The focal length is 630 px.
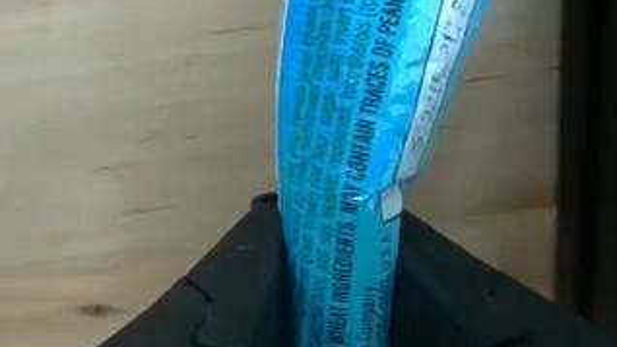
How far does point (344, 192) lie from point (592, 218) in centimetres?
4.6

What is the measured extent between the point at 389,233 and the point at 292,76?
0.079ft

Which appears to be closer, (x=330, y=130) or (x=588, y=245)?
(x=330, y=130)

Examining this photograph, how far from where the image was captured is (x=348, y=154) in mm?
81

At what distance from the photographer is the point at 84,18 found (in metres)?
0.095

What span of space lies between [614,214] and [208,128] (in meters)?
0.064

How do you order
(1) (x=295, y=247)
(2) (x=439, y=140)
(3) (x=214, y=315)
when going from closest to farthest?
(3) (x=214, y=315)
(1) (x=295, y=247)
(2) (x=439, y=140)

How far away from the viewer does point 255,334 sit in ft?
0.212

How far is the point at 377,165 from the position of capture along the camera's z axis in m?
0.081

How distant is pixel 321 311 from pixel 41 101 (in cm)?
5.5

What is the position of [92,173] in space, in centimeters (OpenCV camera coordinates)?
(-3.6, 0.0, 10.4)

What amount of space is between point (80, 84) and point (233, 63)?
2.5 cm

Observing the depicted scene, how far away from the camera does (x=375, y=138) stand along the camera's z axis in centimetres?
8.0

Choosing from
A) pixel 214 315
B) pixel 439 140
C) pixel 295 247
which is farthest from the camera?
pixel 439 140

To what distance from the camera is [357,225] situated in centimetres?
8.3

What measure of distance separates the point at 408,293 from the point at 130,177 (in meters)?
0.050

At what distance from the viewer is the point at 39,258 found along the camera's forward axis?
10.8 cm

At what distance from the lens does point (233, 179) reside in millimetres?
107

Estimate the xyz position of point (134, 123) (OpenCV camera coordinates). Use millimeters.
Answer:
(-28, -8, 102)

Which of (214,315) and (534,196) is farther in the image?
(534,196)

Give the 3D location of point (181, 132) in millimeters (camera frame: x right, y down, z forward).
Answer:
(-21, -7, 103)

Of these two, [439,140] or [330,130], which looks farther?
[439,140]

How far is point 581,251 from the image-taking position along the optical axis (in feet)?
0.353
